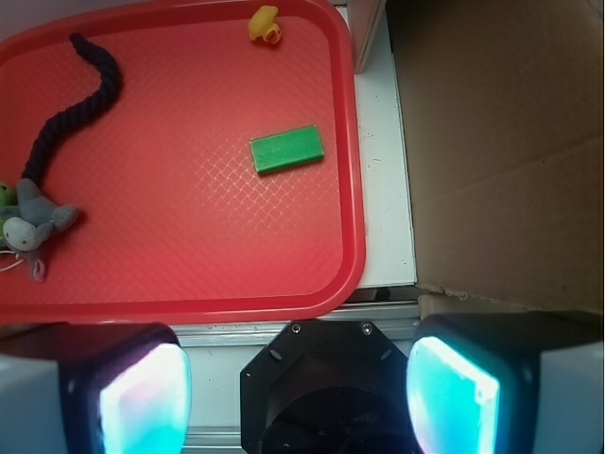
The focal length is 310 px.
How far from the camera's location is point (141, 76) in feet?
0.981

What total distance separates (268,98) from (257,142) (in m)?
0.049

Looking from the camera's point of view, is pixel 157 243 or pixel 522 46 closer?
pixel 522 46

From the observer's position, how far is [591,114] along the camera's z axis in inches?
4.37

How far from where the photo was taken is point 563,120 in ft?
0.411

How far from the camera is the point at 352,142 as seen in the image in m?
0.277

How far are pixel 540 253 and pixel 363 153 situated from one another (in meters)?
0.179

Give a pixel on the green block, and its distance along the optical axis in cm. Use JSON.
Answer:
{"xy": [285, 149], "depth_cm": 27.9}

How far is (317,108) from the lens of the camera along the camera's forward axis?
292 millimetres

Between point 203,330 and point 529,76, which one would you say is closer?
point 529,76

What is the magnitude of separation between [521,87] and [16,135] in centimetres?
43.2

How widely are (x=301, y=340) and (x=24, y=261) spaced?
0.928 ft

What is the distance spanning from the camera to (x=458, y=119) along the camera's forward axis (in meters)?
0.206

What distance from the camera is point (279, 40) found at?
296 mm

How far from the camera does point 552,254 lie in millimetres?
139

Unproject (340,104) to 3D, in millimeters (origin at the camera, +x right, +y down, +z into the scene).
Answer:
(49, -117, 284)

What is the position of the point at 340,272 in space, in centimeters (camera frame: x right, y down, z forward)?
(4.8, 3.7, 27.9)
